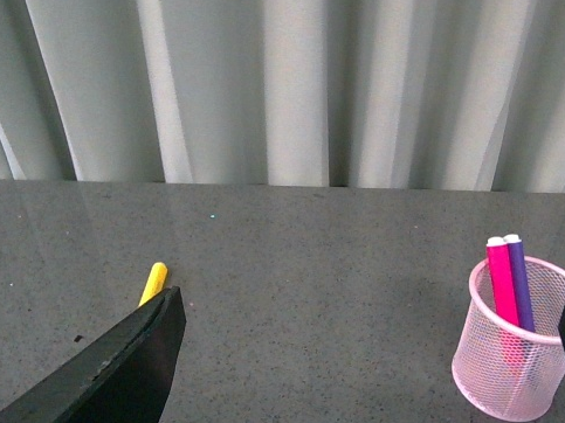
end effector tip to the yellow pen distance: 40.2 centimetres.
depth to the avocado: Avocado not visible.
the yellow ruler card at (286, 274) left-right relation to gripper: No yellow ruler card visible.
